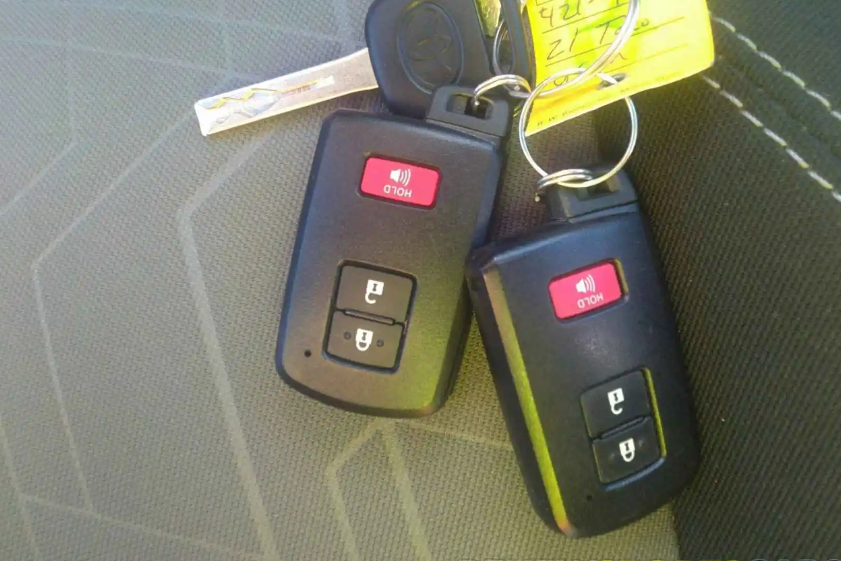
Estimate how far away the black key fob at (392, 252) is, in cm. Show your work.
Edges: (445, 89), (373, 415)
Physical size ~ 7.3 cm
Size in pixels = sqrt((445 - 373)**2 + (415 - 89)**2) = 334 px
Focal length ~ 840 px
Distance from the camera = focal length * physical size / size in pixels = 840 * 7.3 / 334 = 18.4 cm
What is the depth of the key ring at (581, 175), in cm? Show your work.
Edges: (578, 68), (578, 189)
Physical size ~ 2.6 cm
Size in pixels = 189 - 68 = 121 px
Distance from the camera = focal length * physical size / size in pixels = 840 * 2.6 / 121 = 18.0 cm
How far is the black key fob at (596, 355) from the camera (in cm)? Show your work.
Edges: (550, 188), (639, 519)
Physical size ~ 7.1 cm
Size in pixels = sqrt((639 - 550)**2 + (519 - 188)**2) = 343 px
Distance from the camera = focal length * physical size / size in pixels = 840 * 7.1 / 343 = 17.4 cm
